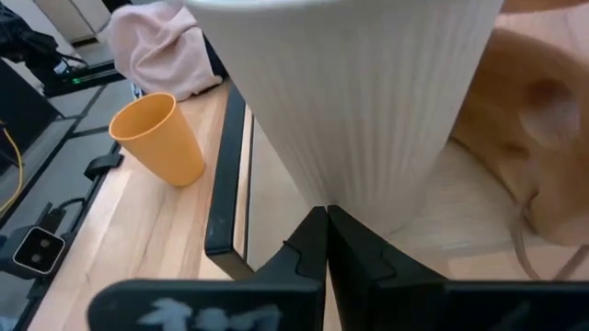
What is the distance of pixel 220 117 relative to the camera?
0.47 m

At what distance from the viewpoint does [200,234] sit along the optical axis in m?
0.33

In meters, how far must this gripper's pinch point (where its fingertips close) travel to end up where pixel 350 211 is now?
0.01

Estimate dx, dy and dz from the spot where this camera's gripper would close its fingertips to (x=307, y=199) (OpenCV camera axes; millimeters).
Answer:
(-5, -5, 14)

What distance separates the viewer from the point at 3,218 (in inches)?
70.34

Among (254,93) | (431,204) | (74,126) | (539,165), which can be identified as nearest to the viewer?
(254,93)

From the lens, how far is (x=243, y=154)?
0.14 meters

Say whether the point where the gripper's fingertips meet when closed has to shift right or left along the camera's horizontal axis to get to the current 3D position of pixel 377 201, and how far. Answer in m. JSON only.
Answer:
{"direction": "right", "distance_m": 0.019}

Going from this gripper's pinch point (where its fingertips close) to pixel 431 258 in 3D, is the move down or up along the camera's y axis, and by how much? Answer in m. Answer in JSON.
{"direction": "down", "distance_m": 0.019}

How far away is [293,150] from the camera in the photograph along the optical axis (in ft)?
0.30

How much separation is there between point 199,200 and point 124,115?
13.2cm

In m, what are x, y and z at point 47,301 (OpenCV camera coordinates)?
(-0.272, 0.146, 0.323)

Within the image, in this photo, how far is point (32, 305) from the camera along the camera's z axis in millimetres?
324

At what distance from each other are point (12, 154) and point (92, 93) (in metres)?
0.86

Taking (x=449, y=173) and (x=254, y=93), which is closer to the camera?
(x=254, y=93)

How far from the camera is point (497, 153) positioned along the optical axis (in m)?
0.12

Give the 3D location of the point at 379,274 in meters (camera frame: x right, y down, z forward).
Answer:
(0.017, 0.021, 0.059)

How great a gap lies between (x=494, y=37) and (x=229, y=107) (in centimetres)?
11.8

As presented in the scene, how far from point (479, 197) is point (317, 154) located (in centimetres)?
8.7

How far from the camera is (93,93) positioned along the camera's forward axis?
2.68 m

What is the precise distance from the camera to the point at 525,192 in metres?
0.11

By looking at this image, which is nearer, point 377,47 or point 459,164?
point 377,47

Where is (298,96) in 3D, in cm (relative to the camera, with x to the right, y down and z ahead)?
(0.1, -1.7, 6.9)

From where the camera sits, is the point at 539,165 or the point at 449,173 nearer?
the point at 539,165

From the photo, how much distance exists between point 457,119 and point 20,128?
2.91 m

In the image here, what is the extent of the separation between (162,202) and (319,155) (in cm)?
34.5

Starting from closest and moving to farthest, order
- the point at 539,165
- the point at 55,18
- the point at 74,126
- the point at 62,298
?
the point at 539,165 → the point at 62,298 → the point at 74,126 → the point at 55,18
